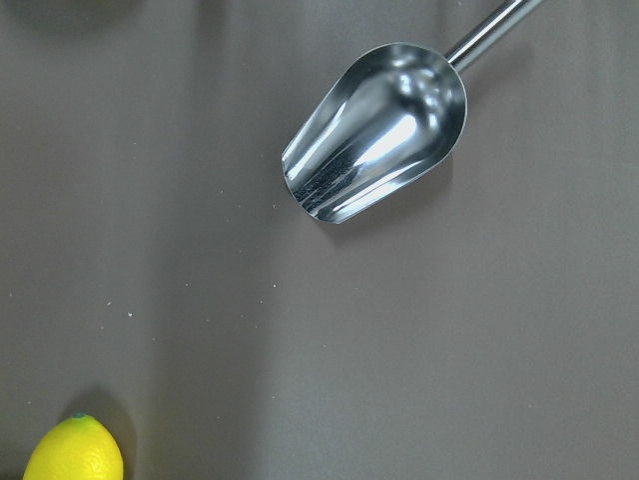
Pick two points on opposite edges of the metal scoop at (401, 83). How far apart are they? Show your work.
Actual size ≈ 9.0 cm
Opposite edges: (369, 51), (458, 140)
Size in the image = √((458 - 369)² + (140 - 51)²) = 126 px
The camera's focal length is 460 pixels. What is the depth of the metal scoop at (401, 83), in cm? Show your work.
Distance from the camera = focal length × actual size / size in the image = 460 × 9.0 / 126 = 32.9 cm
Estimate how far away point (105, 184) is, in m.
0.375
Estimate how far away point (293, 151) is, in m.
0.350
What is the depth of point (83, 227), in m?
0.373
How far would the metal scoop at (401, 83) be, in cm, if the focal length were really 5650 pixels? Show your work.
Distance from the camera = focal length × actual size / size in the image = 5650 × 9.0 / 126 = 403.6 cm
